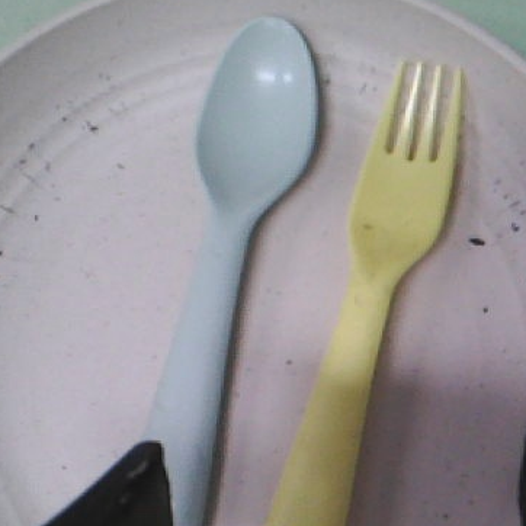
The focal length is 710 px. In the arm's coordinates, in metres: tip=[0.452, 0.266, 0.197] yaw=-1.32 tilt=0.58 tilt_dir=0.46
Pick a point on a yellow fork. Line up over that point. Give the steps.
Yellow fork: pixel (406, 180)
Going straight down, the gripper lands at: (392, 471)
Error right in the picture ~ 0.007 m
Error up in the picture ~ 0.075 m
Picture right, in the arm's axes = (cos(yaw), sin(yaw)) = (cos(-1.32), sin(-1.32)) = (0.248, -0.969)
Picture up, in the arm's axes = (-sin(yaw), cos(yaw)) = (0.969, 0.248)
Move = error right * picture right + error up * picture up = 0.007 * (0.248, -0.969) + 0.075 * (0.969, 0.248) = (0.074, 0.012) m
Goal = tip + move = (0.452, 0.266) + (0.074, 0.012) = (0.526, 0.278) m
Distance to move = sqrt(0.074**2 + 0.012**2) = 0.075 m
Lined up already (within 0.02 m)? 0.075 >= 0.02, so no
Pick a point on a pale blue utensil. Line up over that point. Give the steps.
Pale blue utensil: pixel (257, 130)
Going straight down, the gripper lands at: (392, 471)
Error right in the picture ~ -0.034 m
Error up in the picture ~ 0.093 m
Picture right, in the arm's axes = (cos(yaw), sin(yaw)) = (cos(-1.32), sin(-1.32)) = (0.248, -0.969)
Picture up, in the arm's axes = (-sin(yaw), cos(yaw)) = (0.969, 0.248)
Move = error right * picture right + error up * picture up = -0.034 * (0.248, -0.969) + 0.093 * (0.969, 0.248) = (0.082, 0.056) m
Goal = tip + move = (0.452, 0.266) + (0.082, 0.056) = (0.534, 0.322) m
Distance to move = sqrt(0.082**2 + 0.056**2) = 0.099 m
Lined up already (within 0.02 m)? 0.099 >= 0.02, so no
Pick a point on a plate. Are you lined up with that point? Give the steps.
Plate: pixel (41, 217)
Going straight down, the gripper lands at: (392, 471)
Error right in the picture ~ -0.099 m
Error up in the picture ~ 0.073 m
Picture right, in the arm's axes = (cos(yaw), sin(yaw)) = (cos(-1.32), sin(-1.32)) = (0.248, -0.969)
Picture up, in the arm's axes = (-sin(yaw), cos(yaw)) = (0.969, 0.248)
Move = error right * picture right + error up * picture up = -0.099 * (0.248, -0.969) + 0.073 * (0.969, 0.248) = (0.046, 0.114) m
Goal = tip + move = (0.452, 0.266) + (0.046, 0.114) = (0.498, 0.380) m
Distance to move = sqrt(0.046**2 + 0.114**2) = 0.123 m
Lined up (within 0.02 m)? 0.123 >= 0.02, so no
